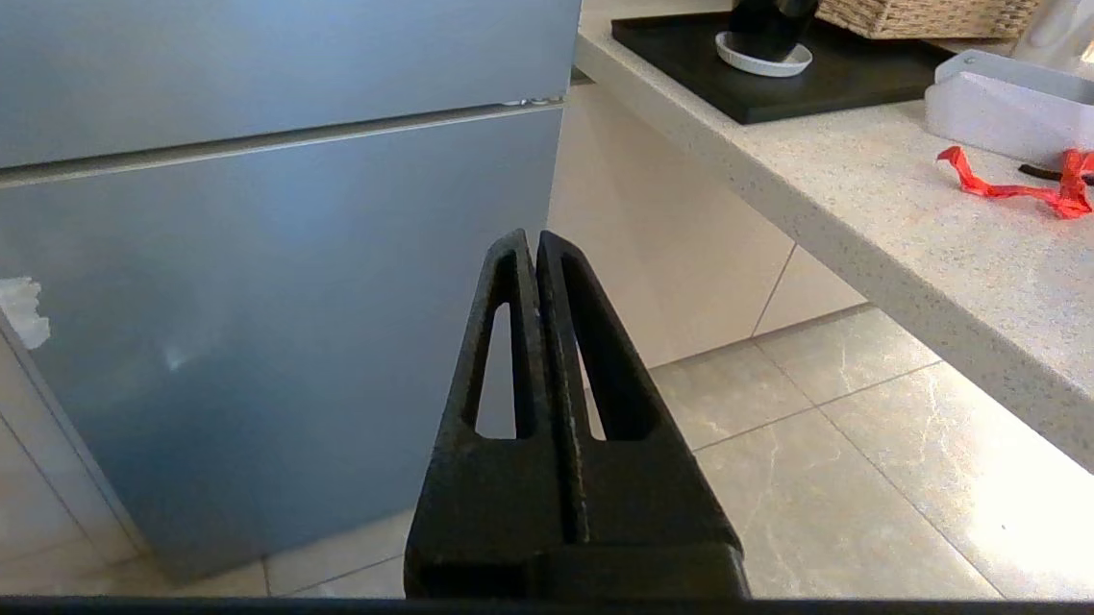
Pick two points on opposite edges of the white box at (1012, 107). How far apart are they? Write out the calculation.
Real size ≈ 8.9 cm
Edge pixels: (1000, 154), (1025, 62)
Size in pixels = √((1025 − 1000)² + (154 − 62)²) = 95 px
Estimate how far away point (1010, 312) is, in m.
0.373
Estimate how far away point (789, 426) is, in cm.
128.3
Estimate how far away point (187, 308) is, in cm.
62.8
